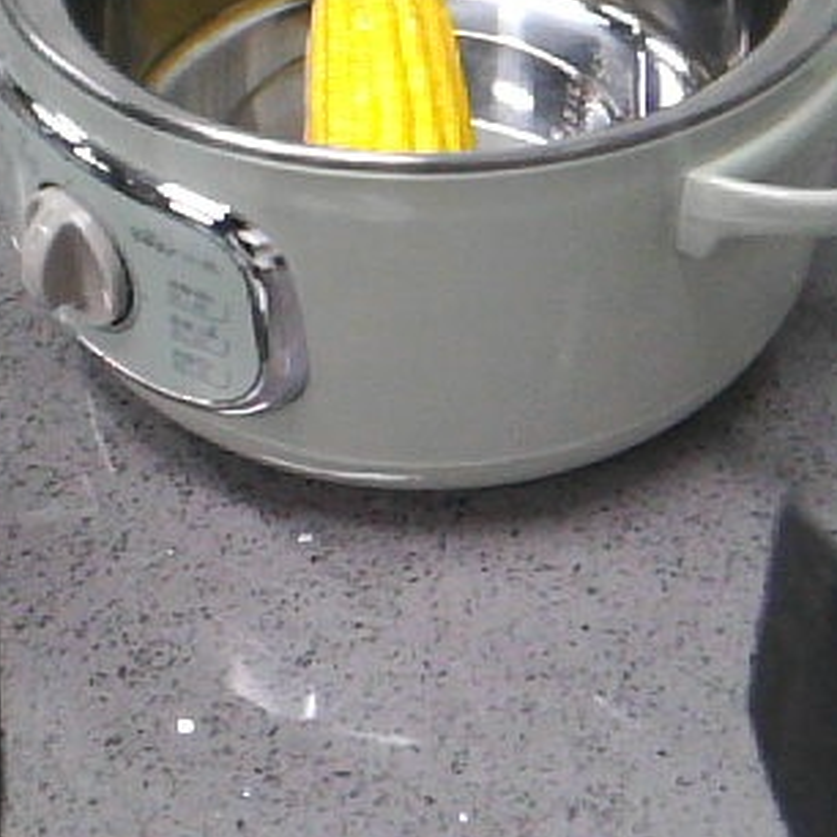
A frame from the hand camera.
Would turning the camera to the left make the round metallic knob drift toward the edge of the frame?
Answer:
no
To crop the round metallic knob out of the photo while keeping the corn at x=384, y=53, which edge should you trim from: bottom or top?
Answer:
bottom
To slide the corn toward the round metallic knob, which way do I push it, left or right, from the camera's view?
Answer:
left
